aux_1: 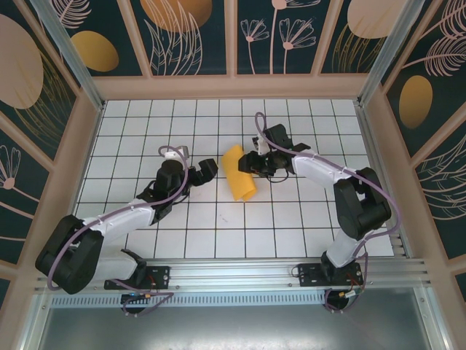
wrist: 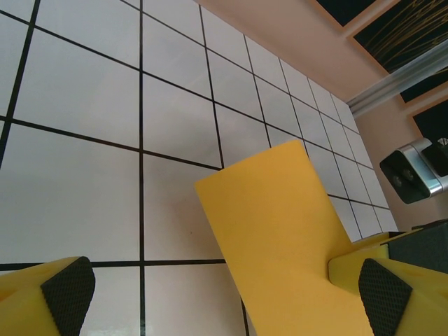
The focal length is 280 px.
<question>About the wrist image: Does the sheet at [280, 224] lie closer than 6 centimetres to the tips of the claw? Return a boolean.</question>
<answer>false</answer>
